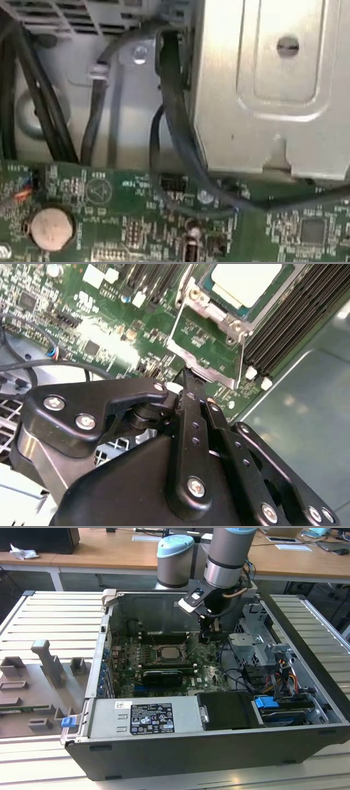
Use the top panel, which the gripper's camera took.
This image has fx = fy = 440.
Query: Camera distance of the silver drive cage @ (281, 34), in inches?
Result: roughly 5.0 inches
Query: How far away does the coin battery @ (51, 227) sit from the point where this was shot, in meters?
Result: roughly 0.197 meters
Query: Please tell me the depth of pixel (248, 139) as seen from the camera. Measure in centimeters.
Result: roughly 12.6 centimeters
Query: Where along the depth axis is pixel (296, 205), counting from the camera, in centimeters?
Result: roughly 20.0 centimeters
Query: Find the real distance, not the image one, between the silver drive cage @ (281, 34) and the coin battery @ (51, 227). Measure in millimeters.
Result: roughly 132 millimeters
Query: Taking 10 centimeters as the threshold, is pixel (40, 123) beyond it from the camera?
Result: yes
